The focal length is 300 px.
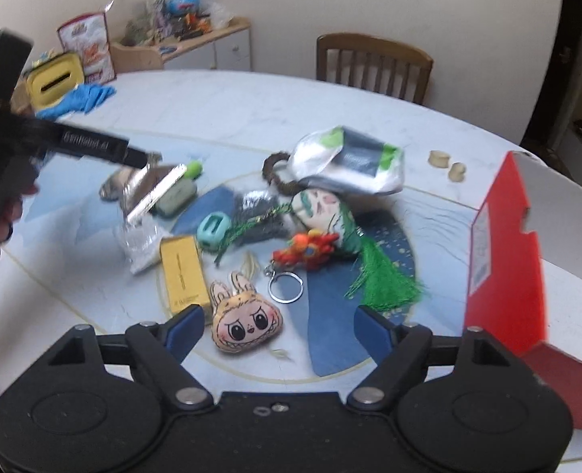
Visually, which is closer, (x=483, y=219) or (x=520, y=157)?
(x=520, y=157)

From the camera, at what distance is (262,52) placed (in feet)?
3.861

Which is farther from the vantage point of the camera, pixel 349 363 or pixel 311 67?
pixel 311 67

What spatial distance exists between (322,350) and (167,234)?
17.6 cm

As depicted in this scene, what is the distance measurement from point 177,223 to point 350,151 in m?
0.194

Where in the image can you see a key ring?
(285, 287)

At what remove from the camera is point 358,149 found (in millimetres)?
285

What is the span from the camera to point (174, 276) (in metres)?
0.221

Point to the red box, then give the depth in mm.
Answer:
(505, 254), 193 mm

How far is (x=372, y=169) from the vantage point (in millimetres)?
282

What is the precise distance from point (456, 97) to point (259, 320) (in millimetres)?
1283

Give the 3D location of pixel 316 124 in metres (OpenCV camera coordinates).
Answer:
(0.042, -0.179, 0.454)

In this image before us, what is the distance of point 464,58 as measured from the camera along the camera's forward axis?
90.1cm

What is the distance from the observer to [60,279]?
247 mm

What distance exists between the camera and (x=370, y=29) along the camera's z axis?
96.2cm

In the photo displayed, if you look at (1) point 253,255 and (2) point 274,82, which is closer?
(1) point 253,255

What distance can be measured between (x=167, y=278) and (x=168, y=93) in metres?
0.512

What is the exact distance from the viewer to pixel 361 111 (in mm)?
494

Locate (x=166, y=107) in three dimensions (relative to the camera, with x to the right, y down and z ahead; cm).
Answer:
(-24.0, -25.2, 51.0)

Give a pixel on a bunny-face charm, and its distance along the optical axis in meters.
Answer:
(247, 323), 0.205 meters
